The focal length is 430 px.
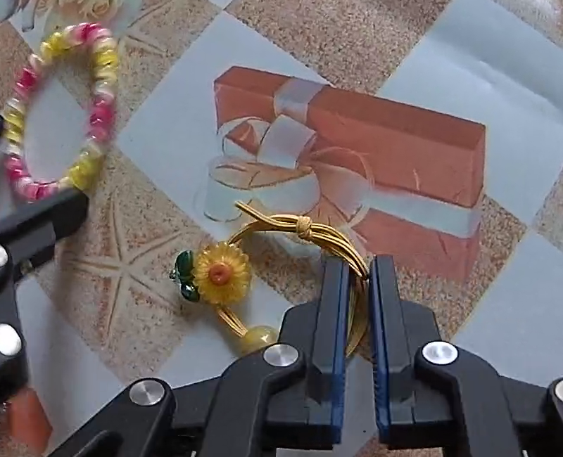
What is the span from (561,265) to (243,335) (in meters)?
0.103

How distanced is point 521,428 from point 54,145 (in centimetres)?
17.5

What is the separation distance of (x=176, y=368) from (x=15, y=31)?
0.171 metres

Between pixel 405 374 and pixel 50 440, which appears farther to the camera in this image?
pixel 50 440

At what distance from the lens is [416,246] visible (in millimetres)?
127

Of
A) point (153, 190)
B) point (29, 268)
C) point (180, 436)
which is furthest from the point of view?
point (153, 190)

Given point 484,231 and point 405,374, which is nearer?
point 405,374

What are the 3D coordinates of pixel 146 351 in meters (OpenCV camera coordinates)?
(-0.047, 0.043, 0.141)

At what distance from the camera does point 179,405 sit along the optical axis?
3.03 inches

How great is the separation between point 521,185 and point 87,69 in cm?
16.8

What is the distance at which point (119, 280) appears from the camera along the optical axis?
0.475 ft

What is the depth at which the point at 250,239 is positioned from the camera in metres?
0.137

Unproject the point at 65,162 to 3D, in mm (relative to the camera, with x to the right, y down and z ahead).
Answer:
(-85, -22, 153)

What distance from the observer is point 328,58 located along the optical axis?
0.448 ft

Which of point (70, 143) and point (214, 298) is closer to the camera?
point (214, 298)

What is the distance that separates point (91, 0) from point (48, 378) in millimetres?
158

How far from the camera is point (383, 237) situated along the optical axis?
0.129 metres

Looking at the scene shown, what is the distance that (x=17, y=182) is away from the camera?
0.504 ft

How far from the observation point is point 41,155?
156mm

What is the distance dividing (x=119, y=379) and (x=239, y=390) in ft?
0.291

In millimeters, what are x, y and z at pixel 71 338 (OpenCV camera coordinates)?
(-80, 43, 147)

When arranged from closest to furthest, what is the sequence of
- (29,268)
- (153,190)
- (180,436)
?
(180,436)
(29,268)
(153,190)

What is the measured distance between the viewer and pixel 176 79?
0.482ft
